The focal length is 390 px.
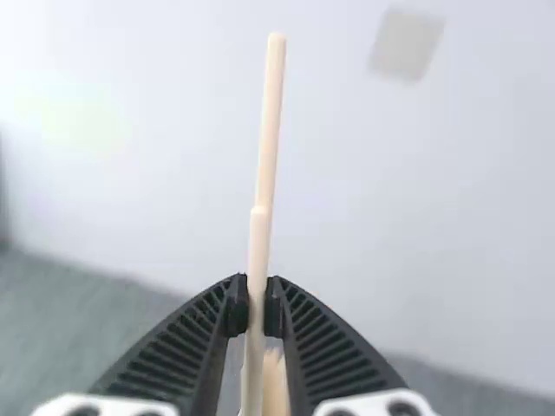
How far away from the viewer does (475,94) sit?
38.5cm

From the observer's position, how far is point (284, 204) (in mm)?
492

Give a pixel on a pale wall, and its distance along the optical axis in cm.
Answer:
[451, 173], 42.5 cm

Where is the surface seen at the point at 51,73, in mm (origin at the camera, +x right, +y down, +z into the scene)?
(-287, -166, 480)

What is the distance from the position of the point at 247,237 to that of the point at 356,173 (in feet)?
0.56

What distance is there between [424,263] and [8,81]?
0.57 meters

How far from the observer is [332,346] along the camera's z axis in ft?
0.30

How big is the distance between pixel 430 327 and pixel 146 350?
49.7 cm

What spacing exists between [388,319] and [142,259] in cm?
36.2

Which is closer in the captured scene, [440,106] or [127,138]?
[440,106]

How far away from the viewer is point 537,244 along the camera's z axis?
436 mm

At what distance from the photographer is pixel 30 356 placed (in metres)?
0.43

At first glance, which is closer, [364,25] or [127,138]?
[364,25]

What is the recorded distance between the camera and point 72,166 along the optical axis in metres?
0.54

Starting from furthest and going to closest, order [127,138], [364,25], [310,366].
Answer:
[127,138]
[364,25]
[310,366]

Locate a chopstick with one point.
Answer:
[262, 182]

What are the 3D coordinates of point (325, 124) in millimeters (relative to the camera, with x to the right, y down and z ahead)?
(44, -93, 434)

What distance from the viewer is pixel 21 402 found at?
0.39m

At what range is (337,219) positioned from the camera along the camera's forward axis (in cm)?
48.4
